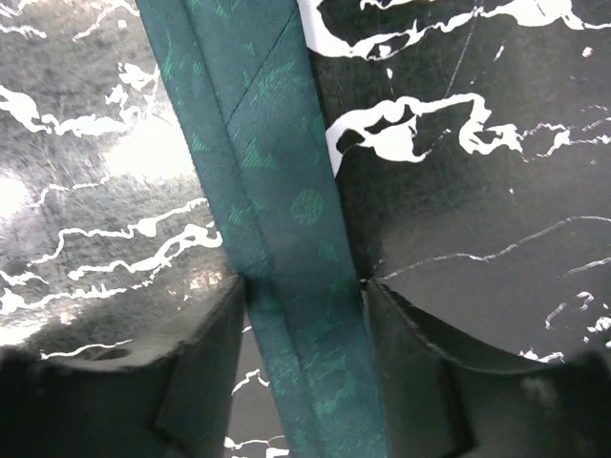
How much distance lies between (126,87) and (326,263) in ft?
0.302

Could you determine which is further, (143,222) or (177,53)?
(143,222)

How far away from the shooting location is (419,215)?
14.3cm

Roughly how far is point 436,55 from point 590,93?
5.6 cm

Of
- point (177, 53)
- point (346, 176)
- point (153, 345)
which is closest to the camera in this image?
point (153, 345)

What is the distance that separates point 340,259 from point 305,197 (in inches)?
1.05

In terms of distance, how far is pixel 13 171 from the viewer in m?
0.134

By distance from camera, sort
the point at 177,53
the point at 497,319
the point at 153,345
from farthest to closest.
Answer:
the point at 497,319 → the point at 177,53 → the point at 153,345

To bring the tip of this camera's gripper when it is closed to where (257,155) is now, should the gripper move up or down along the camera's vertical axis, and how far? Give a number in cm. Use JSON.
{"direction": "up", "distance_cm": 4.5}

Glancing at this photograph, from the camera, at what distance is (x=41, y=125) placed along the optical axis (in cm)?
12.8

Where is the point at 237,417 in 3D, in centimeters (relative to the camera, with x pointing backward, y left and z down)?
(-17.9, 3.5, 8.9)

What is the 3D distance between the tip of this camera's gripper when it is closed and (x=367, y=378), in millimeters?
49

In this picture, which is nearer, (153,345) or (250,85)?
(153,345)

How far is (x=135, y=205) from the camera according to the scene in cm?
14.0

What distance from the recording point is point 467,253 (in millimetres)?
149

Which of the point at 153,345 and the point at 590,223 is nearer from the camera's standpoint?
the point at 153,345

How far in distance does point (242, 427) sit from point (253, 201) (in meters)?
0.119

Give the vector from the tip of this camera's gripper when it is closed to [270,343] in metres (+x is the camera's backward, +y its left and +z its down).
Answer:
(-0.002, 0.014, 0.025)

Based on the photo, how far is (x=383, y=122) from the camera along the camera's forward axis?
0.130m

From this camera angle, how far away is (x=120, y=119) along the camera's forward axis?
5.05 inches

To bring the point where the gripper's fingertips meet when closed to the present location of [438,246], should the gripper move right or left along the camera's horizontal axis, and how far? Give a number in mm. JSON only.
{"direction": "right", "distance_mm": 53}

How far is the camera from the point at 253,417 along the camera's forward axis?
179mm

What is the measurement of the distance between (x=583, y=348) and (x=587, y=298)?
1.07 inches

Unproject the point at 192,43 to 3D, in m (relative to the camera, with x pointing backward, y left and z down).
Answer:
(-0.113, 0.036, -0.058)

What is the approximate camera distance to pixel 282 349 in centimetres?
15.1

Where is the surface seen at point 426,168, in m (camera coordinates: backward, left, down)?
(-0.136, -0.043, -0.024)

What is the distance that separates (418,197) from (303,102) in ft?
0.182
